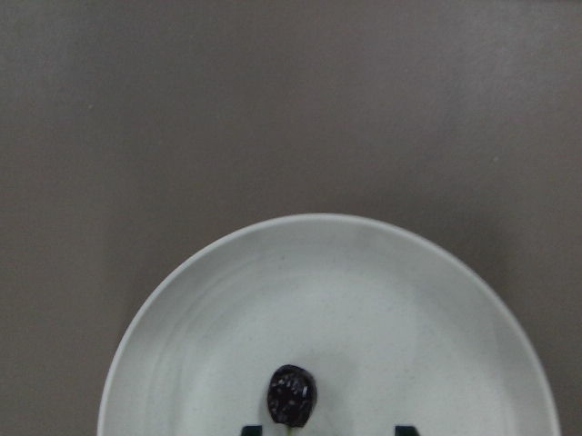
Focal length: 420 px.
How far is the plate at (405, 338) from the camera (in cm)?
18.4
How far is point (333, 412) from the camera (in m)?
0.20
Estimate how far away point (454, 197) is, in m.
0.21
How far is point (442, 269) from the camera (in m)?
0.19
